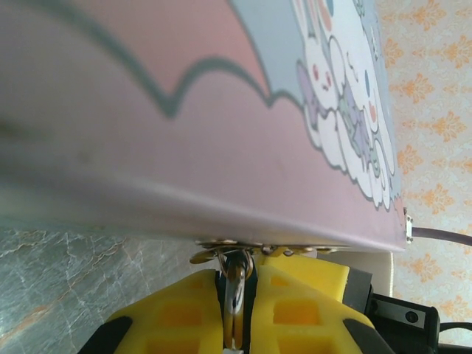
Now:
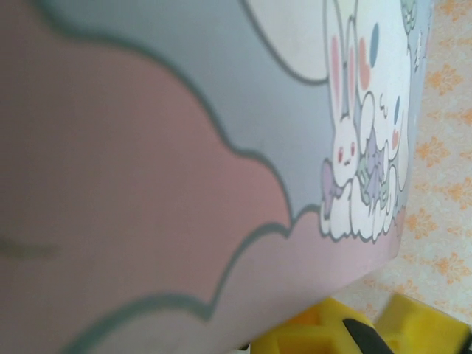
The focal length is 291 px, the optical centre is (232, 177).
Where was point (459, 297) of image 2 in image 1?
[403, 252]
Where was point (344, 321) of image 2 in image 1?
on the gripper
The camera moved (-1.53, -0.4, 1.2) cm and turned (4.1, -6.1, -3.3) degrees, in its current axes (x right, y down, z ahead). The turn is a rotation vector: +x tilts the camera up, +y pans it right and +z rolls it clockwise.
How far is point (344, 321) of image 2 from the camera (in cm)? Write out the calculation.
Match in image 1: it moves with the camera, so can't triangulate
Depth by eye: about 6.2 cm
